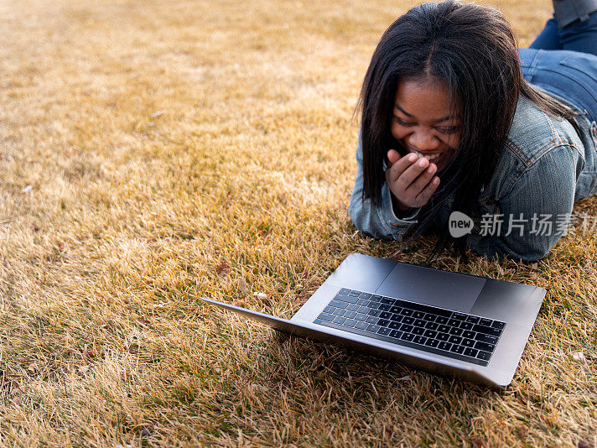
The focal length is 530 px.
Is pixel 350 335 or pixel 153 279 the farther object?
pixel 153 279

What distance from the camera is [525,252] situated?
8.18ft

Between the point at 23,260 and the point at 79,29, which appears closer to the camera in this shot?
the point at 23,260

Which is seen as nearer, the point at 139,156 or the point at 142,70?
the point at 139,156

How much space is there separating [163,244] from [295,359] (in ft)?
4.03

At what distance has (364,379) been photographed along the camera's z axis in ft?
6.66

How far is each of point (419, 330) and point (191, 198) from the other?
1957 mm

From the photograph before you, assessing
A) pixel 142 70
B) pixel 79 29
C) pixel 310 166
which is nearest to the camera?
pixel 310 166

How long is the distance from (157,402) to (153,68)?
541 centimetres

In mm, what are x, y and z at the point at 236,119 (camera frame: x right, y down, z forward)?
(-565, -956, 4841)

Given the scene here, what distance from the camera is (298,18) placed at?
8297 mm

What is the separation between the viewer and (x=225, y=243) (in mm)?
2944

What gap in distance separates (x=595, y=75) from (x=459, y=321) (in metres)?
2.00

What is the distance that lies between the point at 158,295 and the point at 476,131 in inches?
65.4

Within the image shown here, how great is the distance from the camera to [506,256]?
255cm

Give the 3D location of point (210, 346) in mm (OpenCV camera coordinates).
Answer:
(-376, 523, 2264)

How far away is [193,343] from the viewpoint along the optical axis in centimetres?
229

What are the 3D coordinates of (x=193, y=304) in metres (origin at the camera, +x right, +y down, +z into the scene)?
(-0.50, 0.38, 2.52)

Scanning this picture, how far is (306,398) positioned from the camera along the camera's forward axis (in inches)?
77.5

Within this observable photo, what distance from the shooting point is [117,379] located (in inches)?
84.5

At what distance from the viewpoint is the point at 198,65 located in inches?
261

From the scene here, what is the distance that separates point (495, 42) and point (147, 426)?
1954 millimetres

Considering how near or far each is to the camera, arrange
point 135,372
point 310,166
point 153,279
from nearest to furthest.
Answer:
point 135,372, point 153,279, point 310,166
